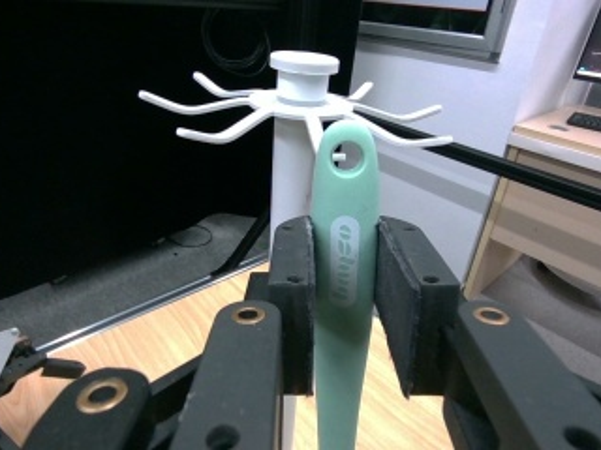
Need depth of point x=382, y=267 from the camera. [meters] 0.101 m.
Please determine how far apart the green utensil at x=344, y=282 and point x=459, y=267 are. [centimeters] Roughly 160.0 cm in a straight line.
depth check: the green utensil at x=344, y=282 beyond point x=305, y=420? No
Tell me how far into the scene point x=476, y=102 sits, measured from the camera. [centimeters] Around 134.9 cm.
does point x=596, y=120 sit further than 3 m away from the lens No
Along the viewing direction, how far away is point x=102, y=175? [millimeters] Maybe 1415 mm.
